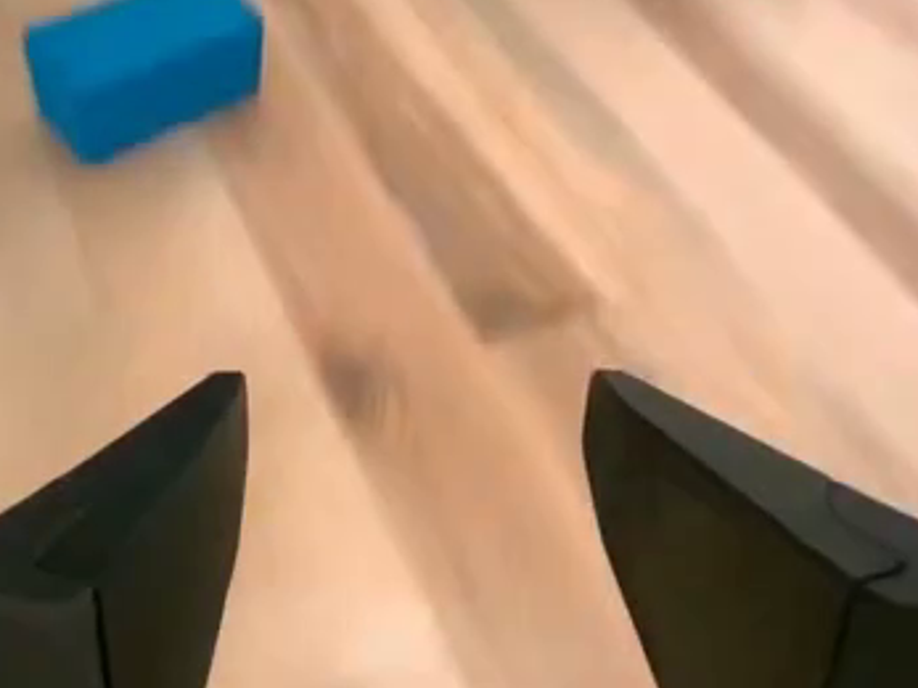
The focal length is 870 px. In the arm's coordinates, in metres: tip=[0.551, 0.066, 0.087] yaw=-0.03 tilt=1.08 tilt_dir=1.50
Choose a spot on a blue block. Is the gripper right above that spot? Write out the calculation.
Blue block: at (146, 59)
Spot straight below the gripper: (360, 637)
Gap right in the picture ≈ -0.059 m
Gap up in the picture ≈ 0.134 m
Picture right, in the arm's axes = (cos(yaw), sin(yaw)) = (cos(-0.03), sin(-0.03)) = (1.000, -0.030)
Picture up, in the arm's axes = (-sin(yaw), cos(yaw)) = (0.030, 1.000)
Move = gap right · picture right + gap up · picture up = -0.059 · (1.000, -0.030) + 0.134 · (0.030, 1.000) = (-0.055, 0.136) m
Target = tip + move = (0.551, 0.066) + (-0.055, 0.136) = (0.496, 0.202) m
Distance to move = √((-0.055)² + 0.136²) = 0.147 m
Lined up (within 0.02 m)? 0.147 ≥ 0.02, so no
